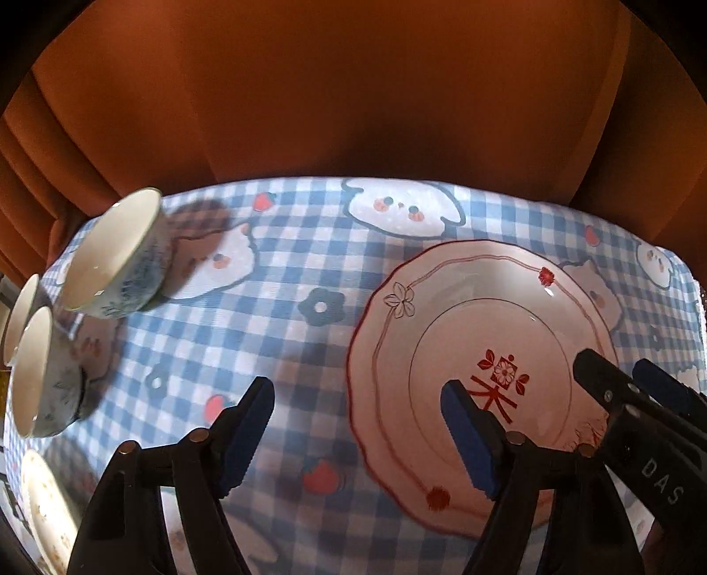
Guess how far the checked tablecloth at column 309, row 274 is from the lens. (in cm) 19.4 cm.
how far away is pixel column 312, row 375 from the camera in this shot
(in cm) 15.9 cm.
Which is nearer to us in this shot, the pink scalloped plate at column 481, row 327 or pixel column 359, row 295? The pink scalloped plate at column 481, row 327.
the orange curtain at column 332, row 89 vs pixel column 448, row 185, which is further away Pixel column 448, row 185.
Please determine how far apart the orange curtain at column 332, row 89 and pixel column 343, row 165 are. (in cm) 8.1 cm.
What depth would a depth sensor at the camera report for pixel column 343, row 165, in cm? 23.2 cm.
